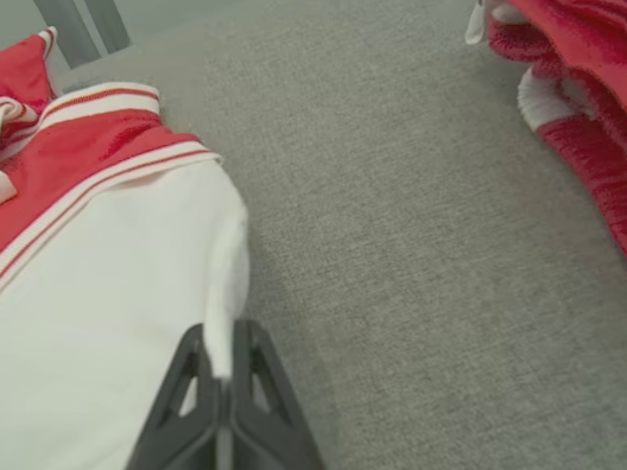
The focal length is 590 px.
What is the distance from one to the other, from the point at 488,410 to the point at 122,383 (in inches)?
3.41

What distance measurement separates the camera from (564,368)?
0.151 metres

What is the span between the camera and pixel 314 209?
201 millimetres

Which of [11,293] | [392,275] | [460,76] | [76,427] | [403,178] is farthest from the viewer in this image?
[460,76]

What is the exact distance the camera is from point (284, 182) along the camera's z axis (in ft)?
0.702

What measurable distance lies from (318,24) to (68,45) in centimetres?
44.4

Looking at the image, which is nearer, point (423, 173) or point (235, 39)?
point (423, 173)

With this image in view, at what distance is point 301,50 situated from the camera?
0.932ft

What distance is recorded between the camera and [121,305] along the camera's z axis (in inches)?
5.60

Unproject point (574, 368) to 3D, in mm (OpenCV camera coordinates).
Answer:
(61, 32, 151)

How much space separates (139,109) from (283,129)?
58mm

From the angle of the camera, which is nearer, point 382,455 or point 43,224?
point 382,455

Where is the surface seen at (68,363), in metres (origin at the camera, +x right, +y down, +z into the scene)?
(-0.060, 0.031, 0.134)

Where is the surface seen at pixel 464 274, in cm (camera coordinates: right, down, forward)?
(4.1, 1.2, 17.3)

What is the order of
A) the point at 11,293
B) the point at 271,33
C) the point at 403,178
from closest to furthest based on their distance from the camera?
1. the point at 11,293
2. the point at 403,178
3. the point at 271,33

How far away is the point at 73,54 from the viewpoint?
0.642m

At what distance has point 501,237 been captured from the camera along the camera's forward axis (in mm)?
180

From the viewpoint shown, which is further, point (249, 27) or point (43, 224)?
point (249, 27)

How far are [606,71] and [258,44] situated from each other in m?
0.182

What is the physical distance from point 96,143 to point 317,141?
82 millimetres

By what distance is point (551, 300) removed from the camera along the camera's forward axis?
0.164 meters

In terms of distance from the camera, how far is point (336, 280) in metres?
0.178

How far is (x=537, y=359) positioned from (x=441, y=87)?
0.120 m
